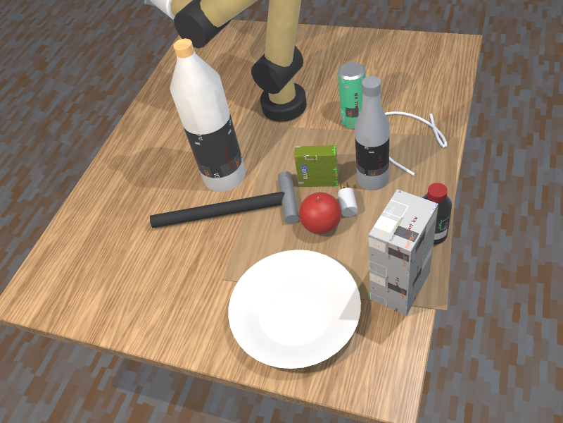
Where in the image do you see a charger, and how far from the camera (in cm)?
(347, 201), 101.4 cm

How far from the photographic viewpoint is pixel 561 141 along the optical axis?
2.124m

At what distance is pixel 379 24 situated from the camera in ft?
9.004

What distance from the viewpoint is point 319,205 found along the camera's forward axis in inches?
38.12

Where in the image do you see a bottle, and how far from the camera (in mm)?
(372, 138), 957 mm

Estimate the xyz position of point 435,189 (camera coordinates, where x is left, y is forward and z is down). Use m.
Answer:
(-0.244, 0.896, -0.034)

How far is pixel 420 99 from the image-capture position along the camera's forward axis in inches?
47.33

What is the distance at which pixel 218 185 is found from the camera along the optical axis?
1102 mm

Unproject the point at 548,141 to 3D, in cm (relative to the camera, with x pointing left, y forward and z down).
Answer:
(-100.8, 213.3, -26.4)

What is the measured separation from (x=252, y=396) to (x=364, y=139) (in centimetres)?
100.1

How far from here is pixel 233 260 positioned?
1.006m

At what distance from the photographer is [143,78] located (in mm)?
2734

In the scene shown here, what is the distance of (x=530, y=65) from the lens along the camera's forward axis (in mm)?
2409

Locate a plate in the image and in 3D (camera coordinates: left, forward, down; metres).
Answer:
(294, 309), at (-0.021, 0.923, 0.159)

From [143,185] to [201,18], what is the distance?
350 mm

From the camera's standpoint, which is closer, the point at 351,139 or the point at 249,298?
the point at 249,298

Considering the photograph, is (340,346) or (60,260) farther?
(60,260)

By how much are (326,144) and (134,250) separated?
0.436 meters

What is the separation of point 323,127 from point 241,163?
0.203 metres

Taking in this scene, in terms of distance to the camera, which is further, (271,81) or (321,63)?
(321,63)
